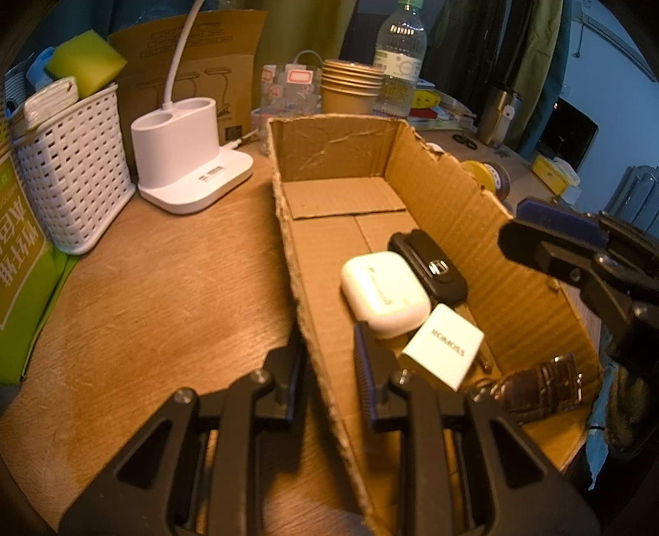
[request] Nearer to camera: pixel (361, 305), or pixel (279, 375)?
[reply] That's pixel (279, 375).
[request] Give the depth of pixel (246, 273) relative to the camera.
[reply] I'd estimate 15.4 cm.
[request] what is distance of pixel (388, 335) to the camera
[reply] 12.5 cm or so.
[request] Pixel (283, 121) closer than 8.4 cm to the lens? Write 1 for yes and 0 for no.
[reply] 0
